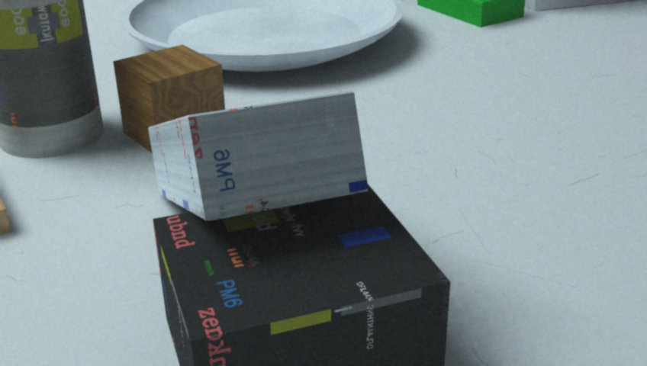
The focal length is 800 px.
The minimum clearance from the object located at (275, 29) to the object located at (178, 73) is 0.03 m.
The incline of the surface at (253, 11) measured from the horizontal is 0°.
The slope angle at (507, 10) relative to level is 90°.
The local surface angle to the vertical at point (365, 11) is 58°.
